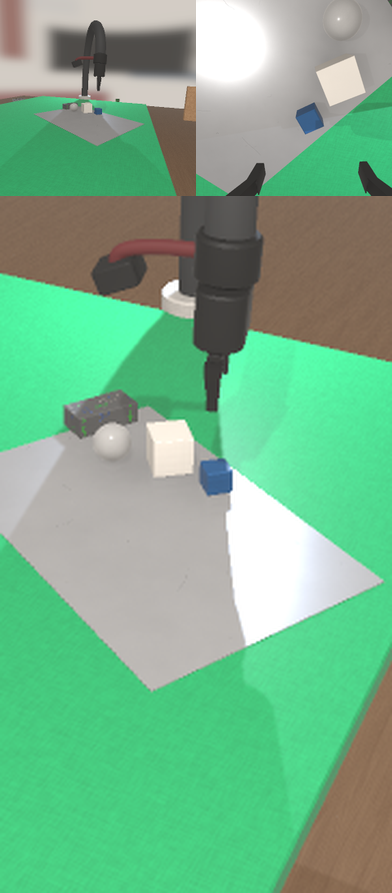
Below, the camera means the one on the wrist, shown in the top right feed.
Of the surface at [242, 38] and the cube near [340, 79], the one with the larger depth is the surface at [242, 38].
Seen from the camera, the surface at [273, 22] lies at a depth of 19.4 cm.
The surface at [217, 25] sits 20.1 cm from the camera.
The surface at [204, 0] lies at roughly 19.4 cm from the camera.
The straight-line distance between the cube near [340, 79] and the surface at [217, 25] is 15.3 cm.
